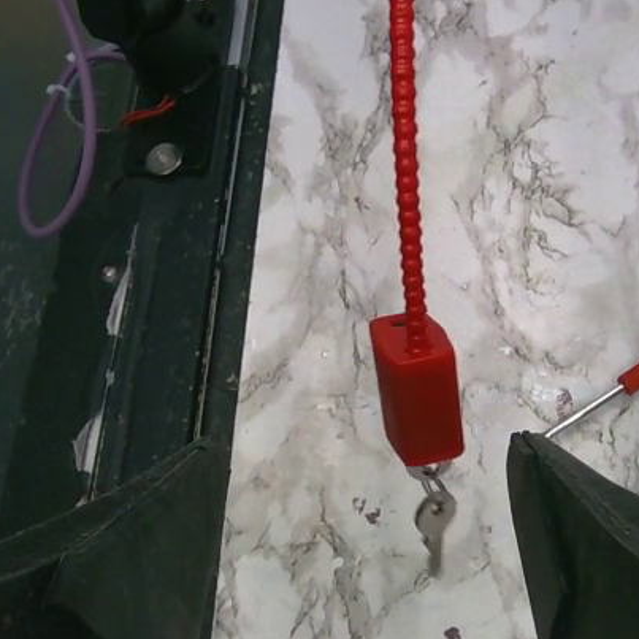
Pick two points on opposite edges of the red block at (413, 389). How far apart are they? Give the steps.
True size ≈ 1.9 cm
Endpoints: (381, 394), (458, 383)
Size in the image = sqrt((458 - 381)^2 + (394 - 383)^2) = 78 px
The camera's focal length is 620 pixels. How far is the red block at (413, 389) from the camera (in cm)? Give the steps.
Distance = focal length * true size / size in the image = 620 * 1.9 / 78 = 15.1 cm
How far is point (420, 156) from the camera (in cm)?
45.7
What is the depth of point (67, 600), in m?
0.08
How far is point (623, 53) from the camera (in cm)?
46.4
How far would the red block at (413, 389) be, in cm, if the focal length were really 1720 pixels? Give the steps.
Distance = focal length * true size / size in the image = 1720 * 1.9 / 78 = 41.9 cm
